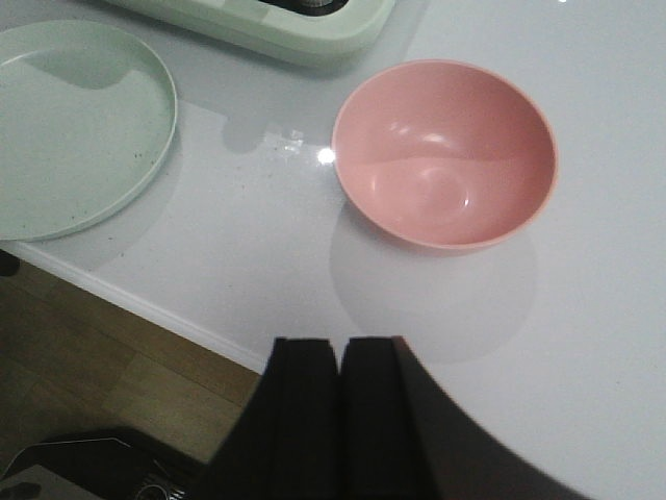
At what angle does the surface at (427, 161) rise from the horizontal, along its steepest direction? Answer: 24 deg
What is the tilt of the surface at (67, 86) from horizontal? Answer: 2 deg
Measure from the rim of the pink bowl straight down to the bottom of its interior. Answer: 5.2 centimetres
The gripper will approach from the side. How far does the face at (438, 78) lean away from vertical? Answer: 27 deg
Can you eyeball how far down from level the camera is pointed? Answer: 66 deg
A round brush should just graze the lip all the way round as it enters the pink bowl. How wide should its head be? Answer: 12.7 centimetres
